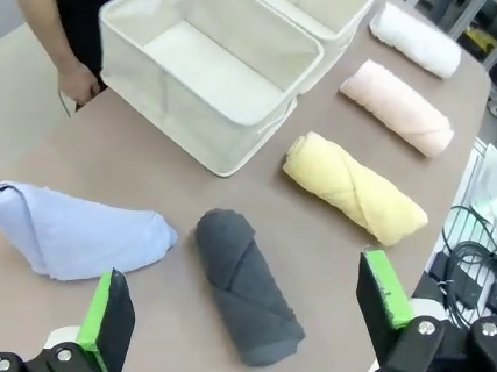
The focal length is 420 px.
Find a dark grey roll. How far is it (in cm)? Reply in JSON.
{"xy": [265, 331], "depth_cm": 46.7}
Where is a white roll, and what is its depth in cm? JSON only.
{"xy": [400, 30], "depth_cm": 80.1}
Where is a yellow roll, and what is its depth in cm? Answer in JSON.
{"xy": [318, 163], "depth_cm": 59.8}
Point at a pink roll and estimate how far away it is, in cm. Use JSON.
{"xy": [375, 87], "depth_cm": 70.0}
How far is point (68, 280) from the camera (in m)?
0.53
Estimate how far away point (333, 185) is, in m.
0.59
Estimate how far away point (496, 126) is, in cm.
207.6
